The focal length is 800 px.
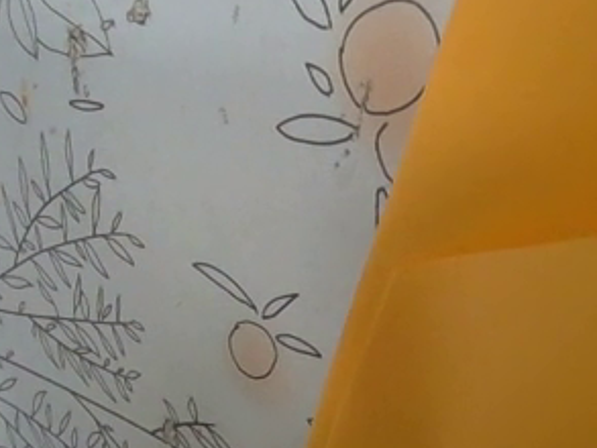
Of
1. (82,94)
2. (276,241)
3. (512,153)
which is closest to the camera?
(512,153)

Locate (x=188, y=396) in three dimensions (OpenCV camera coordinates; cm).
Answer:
(-1.5, 2.4, 11.5)

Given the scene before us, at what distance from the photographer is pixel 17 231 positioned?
13.7cm

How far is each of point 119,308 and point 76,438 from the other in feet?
0.099

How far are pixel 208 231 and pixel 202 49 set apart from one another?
0.022m

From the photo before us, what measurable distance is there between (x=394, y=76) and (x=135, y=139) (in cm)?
4.4

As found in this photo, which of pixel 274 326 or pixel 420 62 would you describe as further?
pixel 274 326

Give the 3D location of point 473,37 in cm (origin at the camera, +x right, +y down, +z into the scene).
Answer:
(1.6, -1.7, 7.5)

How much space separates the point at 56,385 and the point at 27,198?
0.032 m

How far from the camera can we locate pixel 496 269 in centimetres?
7.6

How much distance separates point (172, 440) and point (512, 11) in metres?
0.079

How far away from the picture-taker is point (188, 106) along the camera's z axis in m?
0.104

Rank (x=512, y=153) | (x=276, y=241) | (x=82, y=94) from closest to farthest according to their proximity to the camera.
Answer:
(x=512, y=153), (x=276, y=241), (x=82, y=94)

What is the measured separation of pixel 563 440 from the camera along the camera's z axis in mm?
73

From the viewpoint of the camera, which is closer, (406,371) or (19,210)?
(406,371)

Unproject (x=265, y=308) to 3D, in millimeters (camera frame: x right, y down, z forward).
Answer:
(-4, 11, 101)

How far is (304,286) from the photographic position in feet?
0.314

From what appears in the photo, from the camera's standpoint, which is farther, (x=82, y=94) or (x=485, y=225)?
(x=82, y=94)

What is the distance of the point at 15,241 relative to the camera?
0.138 meters

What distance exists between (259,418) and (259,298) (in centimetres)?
1.7

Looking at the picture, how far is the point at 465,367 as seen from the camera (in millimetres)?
80

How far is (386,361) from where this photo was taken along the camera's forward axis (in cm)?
8.7

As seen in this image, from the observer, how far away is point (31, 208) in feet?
0.435
